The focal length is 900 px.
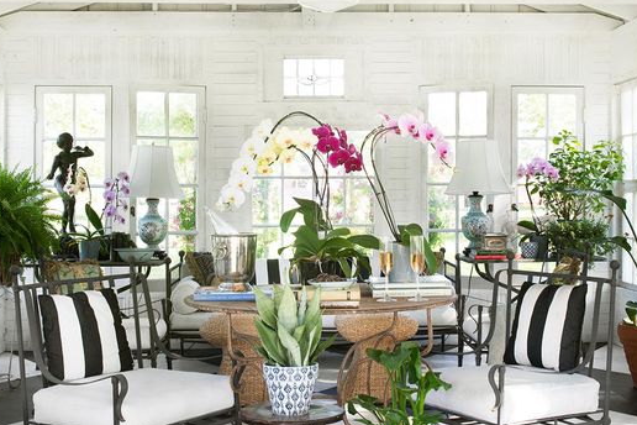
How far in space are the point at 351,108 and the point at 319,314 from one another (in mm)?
5180

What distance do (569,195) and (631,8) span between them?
1.73 metres

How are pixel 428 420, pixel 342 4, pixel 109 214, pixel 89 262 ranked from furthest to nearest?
pixel 109 214
pixel 89 262
pixel 342 4
pixel 428 420

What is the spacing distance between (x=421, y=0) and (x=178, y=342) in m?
3.29

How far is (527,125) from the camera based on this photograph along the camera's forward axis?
26.8ft

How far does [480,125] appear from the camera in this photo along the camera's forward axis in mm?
8179

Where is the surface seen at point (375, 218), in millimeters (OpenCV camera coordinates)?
(526, 50, 8217)

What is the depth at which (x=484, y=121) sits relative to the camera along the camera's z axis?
26.8 ft

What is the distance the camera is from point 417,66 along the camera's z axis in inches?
323

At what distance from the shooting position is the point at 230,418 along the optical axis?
12.7ft

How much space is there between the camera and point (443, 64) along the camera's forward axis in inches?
322

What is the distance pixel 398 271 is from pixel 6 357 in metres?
4.18

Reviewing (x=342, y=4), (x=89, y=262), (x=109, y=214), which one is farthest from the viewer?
(x=109, y=214)

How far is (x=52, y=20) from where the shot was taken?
812 cm

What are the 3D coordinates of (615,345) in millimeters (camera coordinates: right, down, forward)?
(2540, 1134, 7654)

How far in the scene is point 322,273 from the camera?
466 centimetres

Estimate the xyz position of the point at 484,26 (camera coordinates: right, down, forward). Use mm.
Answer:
(1519, -1699, 8156)

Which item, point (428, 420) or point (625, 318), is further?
point (625, 318)

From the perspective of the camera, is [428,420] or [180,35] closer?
[428,420]

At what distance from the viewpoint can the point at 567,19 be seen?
26.5 feet

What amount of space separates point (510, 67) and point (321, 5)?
400cm

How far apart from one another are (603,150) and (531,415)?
467 centimetres
